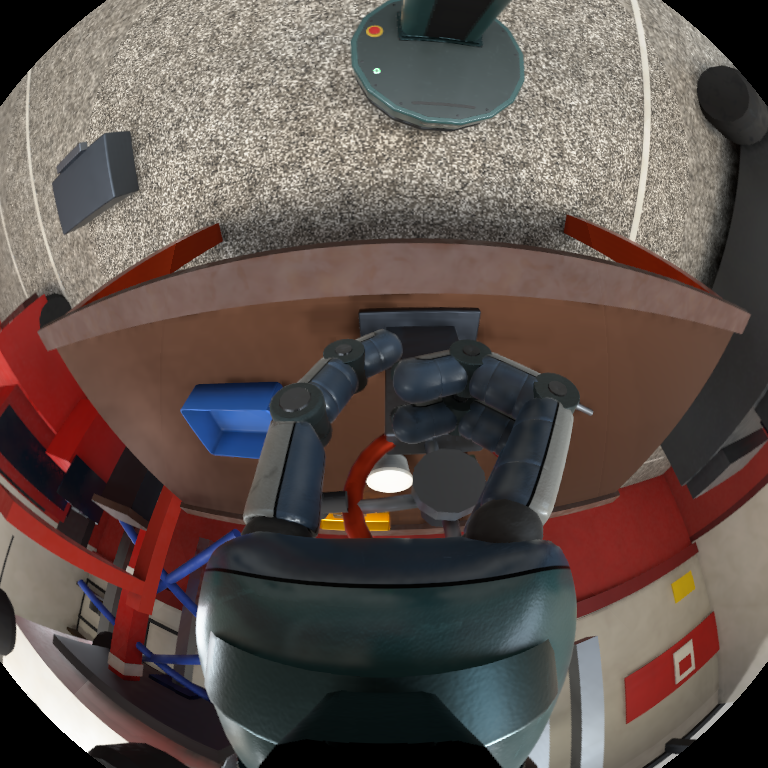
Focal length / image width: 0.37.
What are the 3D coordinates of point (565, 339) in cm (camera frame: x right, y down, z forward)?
(27.7, -6.8, 37.2)

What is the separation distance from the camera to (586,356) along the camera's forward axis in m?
0.391

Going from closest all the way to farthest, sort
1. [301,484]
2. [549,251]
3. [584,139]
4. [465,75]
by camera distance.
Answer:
[301,484] < [549,251] < [465,75] < [584,139]

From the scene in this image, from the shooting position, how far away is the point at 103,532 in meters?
2.412

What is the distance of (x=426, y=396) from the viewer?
0.265 feet

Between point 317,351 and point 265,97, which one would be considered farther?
point 265,97

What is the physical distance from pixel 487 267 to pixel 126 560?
332.0 cm

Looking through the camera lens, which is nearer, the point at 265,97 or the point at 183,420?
the point at 183,420

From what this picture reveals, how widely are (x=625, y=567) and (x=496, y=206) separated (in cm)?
399.5

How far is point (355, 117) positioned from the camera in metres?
0.711

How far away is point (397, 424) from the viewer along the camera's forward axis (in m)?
0.093

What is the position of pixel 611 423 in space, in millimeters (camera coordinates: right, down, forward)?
(529, 92, 513)

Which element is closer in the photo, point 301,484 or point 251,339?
point 301,484

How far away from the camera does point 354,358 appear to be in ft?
0.322

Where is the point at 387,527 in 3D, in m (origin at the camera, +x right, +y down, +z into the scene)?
(0.011, 0.436, 0.793)

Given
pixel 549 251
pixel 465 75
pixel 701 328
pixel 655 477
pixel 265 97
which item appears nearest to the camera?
pixel 549 251

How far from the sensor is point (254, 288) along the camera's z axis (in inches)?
12.06

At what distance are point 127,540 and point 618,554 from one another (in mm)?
5388

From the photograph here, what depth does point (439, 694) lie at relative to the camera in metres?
0.016

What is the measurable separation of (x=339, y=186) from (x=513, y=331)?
0.934 metres

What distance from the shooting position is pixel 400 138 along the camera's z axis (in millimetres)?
771

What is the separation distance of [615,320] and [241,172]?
129.2 cm

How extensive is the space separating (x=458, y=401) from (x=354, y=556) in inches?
2.62
